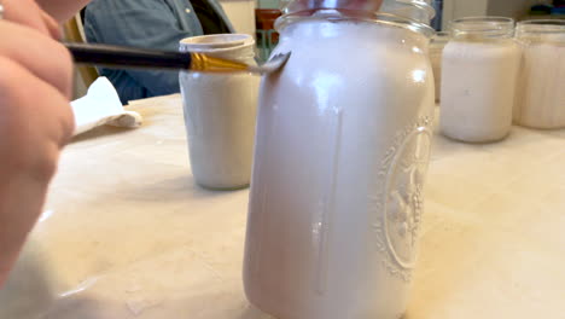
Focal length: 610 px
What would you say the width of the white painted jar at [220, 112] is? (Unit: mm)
55mm
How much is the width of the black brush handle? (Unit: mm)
8mm
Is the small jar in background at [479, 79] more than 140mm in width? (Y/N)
N
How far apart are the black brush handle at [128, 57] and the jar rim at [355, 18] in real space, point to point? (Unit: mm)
117mm
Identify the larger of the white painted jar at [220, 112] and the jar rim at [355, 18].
the white painted jar
